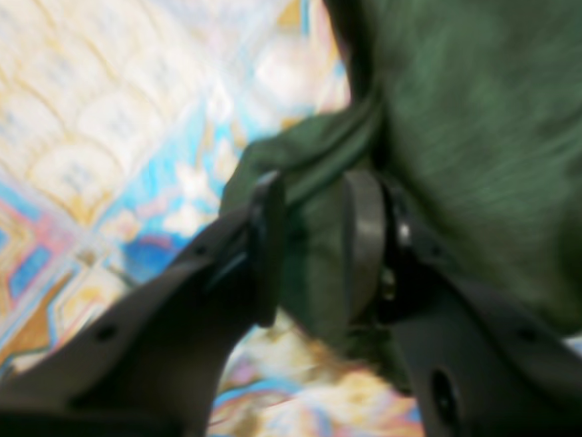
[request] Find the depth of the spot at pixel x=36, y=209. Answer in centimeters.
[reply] 16.1 centimeters.
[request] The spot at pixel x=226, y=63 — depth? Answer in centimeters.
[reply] 17.5 centimeters.
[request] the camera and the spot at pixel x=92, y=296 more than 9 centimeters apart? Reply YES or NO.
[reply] YES.
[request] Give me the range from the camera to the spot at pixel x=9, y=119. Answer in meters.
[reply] 0.156 meters.
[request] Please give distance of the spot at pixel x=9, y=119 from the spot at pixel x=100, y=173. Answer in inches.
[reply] 1.5 inches.
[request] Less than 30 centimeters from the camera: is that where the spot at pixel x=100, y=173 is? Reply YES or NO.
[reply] YES.
